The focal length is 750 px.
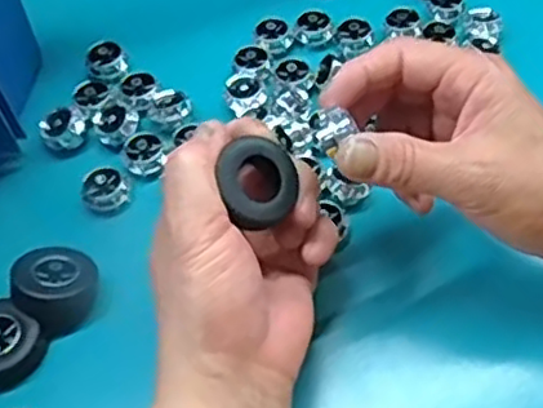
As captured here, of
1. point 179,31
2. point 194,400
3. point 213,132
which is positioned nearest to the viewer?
point 194,400

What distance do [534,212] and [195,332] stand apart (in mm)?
141

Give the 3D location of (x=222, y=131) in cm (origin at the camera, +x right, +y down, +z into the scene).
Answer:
(-2.0, -3.1, 32.3)

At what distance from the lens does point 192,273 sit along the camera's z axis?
29.1 centimetres

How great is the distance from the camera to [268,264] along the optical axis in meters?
0.344

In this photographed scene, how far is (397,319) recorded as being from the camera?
373 mm

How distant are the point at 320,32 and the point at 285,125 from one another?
0.282 feet

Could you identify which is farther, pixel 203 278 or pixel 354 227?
pixel 354 227

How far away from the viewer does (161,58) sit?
1.915ft

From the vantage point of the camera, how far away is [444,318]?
378 millimetres

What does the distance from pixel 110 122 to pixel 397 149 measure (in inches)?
7.83

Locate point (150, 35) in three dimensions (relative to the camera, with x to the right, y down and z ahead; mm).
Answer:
(-89, -126, 582)

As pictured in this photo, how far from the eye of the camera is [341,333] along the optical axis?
0.361 meters

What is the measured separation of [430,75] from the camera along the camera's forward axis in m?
0.311

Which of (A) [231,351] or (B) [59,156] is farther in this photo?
(B) [59,156]

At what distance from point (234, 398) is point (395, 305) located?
11.7cm

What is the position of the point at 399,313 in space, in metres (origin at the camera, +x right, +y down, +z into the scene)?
(0.064, 0.055, 0.375)

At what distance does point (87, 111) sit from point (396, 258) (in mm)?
194

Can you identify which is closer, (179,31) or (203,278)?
(203,278)

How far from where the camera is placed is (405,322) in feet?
1.221

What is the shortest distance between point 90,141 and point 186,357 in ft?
0.625

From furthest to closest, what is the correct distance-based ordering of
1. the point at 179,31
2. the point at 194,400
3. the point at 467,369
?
the point at 179,31 → the point at 467,369 → the point at 194,400

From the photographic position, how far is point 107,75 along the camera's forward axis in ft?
1.529
